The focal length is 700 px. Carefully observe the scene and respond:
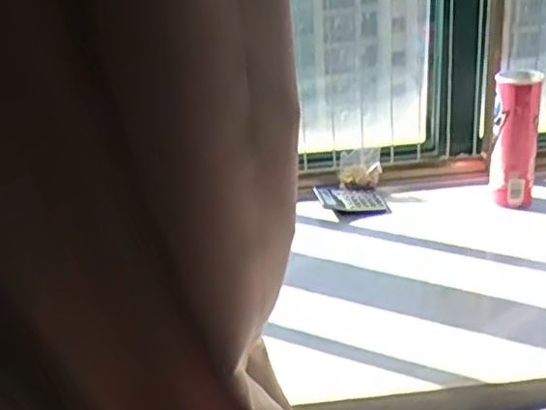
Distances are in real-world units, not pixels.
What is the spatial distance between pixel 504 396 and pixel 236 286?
15.10 inches

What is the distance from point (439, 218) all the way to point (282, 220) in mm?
685

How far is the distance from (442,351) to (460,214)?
30.0cm

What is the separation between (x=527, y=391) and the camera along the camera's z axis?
28.95 inches

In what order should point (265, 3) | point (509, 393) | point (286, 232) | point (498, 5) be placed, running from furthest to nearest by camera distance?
1. point (498, 5)
2. point (509, 393)
3. point (286, 232)
4. point (265, 3)

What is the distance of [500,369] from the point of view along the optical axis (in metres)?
0.91

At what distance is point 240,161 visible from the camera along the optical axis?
1.504 ft

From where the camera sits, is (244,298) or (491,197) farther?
(491,197)

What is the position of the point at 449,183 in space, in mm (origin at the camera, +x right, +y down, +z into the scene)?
(298, -37, 1176)

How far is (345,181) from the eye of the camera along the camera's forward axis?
45.99 inches

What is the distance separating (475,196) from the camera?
3.749 ft

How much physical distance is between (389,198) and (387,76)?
0.700ft

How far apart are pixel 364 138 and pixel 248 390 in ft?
2.32

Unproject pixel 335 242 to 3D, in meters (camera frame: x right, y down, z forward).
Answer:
(0.096, 0.057, 1.062)

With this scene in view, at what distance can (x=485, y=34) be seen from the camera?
1.09 m

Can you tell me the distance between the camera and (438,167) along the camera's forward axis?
1.19m

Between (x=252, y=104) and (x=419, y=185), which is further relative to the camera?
(x=419, y=185)

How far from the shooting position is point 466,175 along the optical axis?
117.9 cm

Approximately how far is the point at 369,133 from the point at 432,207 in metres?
0.18

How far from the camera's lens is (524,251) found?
112.7 centimetres

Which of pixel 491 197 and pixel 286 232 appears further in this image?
pixel 491 197

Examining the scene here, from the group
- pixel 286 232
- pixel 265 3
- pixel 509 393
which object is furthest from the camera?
pixel 509 393

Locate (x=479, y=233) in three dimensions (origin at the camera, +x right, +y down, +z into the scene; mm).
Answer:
(335, 46, 1131)
